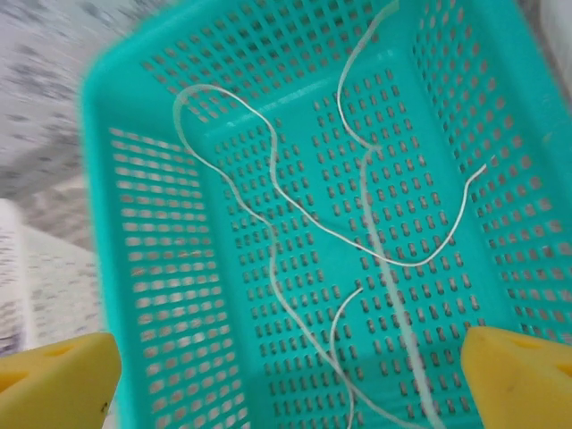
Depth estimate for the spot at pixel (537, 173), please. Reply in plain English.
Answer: The depth of the spot at pixel (537, 173) is 15.6 centimeters.
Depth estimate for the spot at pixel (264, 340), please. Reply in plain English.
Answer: The depth of the spot at pixel (264, 340) is 28.1 centimeters.
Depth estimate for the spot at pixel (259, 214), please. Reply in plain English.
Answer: The depth of the spot at pixel (259, 214) is 30.0 centimeters.
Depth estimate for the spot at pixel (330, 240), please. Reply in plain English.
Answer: The depth of the spot at pixel (330, 240) is 27.4 centimeters.
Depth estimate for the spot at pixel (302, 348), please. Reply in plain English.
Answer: The depth of the spot at pixel (302, 348) is 27.0 centimeters.
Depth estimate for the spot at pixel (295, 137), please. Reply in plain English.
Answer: The depth of the spot at pixel (295, 137) is 29.6 centimeters.
